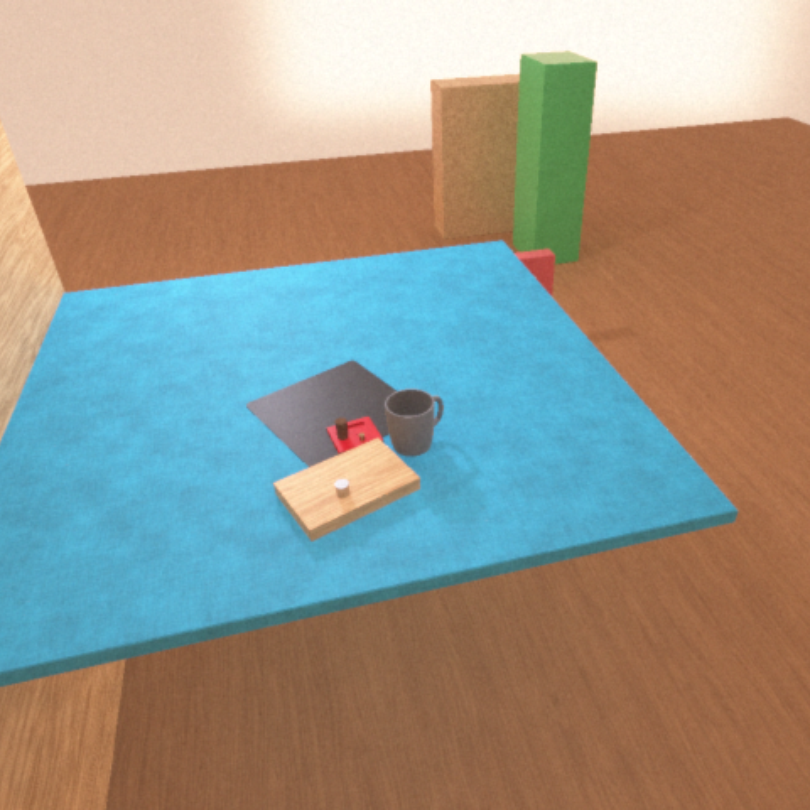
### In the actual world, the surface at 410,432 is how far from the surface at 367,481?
approximately 11 cm

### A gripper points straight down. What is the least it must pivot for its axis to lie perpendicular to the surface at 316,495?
approximately 0 degrees

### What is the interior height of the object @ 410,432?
approximately 8 cm

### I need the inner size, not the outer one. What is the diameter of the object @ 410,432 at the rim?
approximately 8 cm

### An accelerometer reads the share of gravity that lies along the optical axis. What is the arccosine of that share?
approximately 55 degrees

